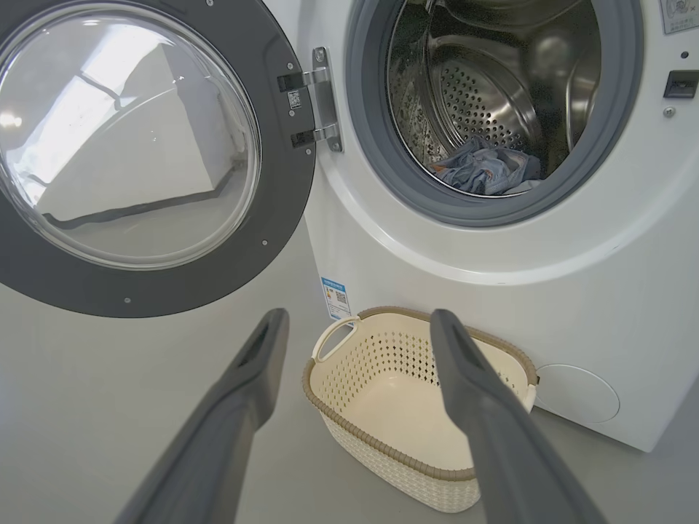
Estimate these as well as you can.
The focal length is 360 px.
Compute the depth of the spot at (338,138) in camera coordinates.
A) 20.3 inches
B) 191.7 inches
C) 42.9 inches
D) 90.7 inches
A

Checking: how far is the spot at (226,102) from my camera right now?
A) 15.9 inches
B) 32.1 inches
A

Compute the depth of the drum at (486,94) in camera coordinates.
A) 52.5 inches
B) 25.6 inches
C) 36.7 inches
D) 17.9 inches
B

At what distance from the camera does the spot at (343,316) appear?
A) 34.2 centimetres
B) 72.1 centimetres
B

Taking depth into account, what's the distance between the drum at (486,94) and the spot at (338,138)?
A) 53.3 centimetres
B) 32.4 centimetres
B

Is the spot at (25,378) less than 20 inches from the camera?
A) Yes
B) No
B

